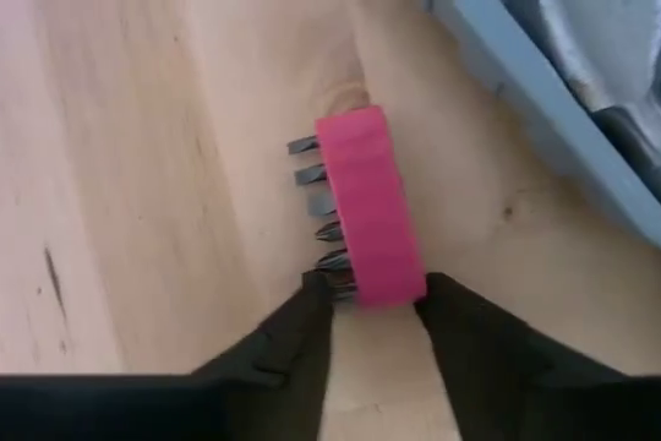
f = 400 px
Where's the grey moulded tray at [503, 60] relative to the claw, left or right?
right
Give the vertical distance between the gripper's pointing direction and the grey moulded tray at [503, 60] in the hand-mounted camera view. Measure in mm.
up by 59
Let me know the depth of the grey moulded tray at [503, 60]. Measure in mm. Just the number.
80
